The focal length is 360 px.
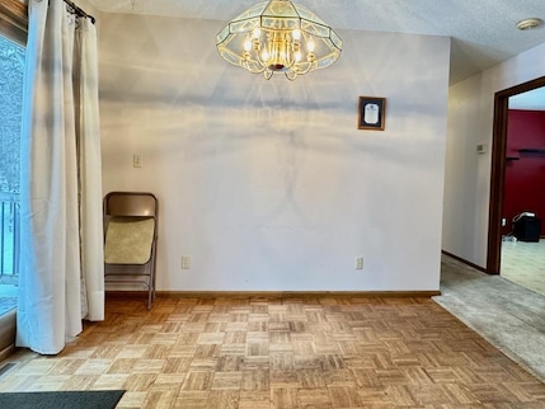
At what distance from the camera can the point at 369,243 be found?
341 cm

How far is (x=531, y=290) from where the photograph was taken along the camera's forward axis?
12.0ft

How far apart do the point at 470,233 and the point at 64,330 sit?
438cm

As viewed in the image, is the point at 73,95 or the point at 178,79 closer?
the point at 73,95

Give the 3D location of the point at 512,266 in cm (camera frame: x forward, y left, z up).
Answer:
(459, -312, -79)

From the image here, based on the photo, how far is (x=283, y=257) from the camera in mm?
3389

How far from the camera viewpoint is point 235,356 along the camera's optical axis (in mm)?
2380

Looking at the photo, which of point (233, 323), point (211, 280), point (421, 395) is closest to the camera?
point (421, 395)

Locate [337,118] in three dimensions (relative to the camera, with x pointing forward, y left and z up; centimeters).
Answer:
(328, -61, 80)

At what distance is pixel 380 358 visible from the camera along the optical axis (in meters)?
2.33

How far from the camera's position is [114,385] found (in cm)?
208

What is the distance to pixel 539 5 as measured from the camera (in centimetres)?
255

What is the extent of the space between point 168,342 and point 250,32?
204 cm

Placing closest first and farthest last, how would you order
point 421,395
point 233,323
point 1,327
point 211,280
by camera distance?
point 421,395, point 1,327, point 233,323, point 211,280

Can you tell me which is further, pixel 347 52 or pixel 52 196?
pixel 347 52

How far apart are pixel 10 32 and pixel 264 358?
98.9 inches

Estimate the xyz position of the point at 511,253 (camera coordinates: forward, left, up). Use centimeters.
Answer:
(531, -360, -73)

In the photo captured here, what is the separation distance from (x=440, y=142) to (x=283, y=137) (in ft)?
4.94

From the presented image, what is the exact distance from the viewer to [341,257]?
3.41 m

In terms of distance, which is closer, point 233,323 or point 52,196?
point 52,196

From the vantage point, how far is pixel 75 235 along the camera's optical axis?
2495mm

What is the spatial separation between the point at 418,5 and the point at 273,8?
167 cm

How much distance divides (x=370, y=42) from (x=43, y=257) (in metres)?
3.06
